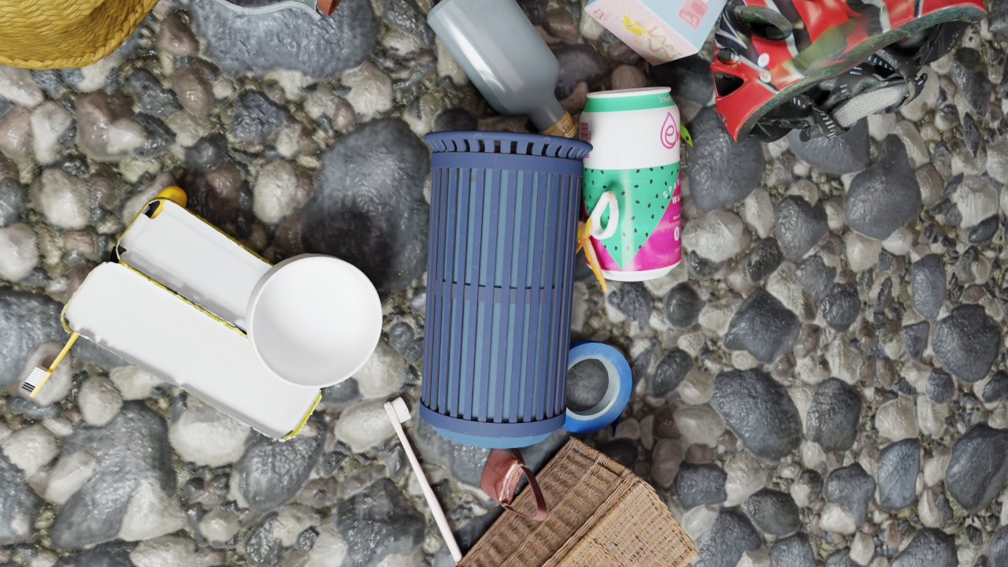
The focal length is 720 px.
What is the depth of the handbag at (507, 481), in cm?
64.7
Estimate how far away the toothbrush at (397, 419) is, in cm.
67.6
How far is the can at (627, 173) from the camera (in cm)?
65.9
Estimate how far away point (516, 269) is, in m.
0.55
